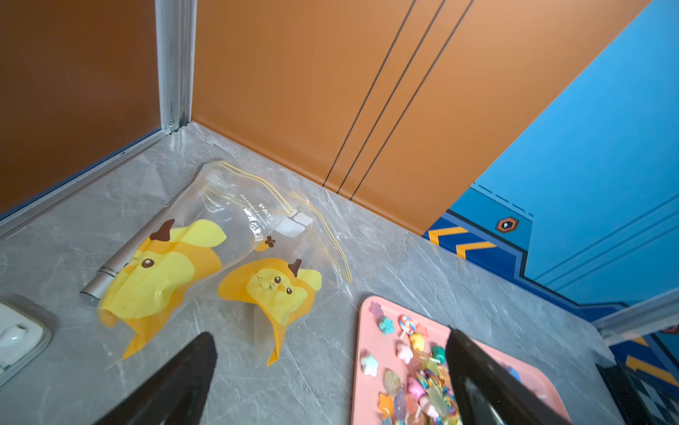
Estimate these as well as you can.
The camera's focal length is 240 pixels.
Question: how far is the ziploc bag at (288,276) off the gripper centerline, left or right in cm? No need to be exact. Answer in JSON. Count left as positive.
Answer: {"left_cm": 5}

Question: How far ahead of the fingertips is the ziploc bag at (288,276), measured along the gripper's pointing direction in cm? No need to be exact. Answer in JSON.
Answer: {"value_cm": 15}

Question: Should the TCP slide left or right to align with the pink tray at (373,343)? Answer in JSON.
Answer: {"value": "right"}

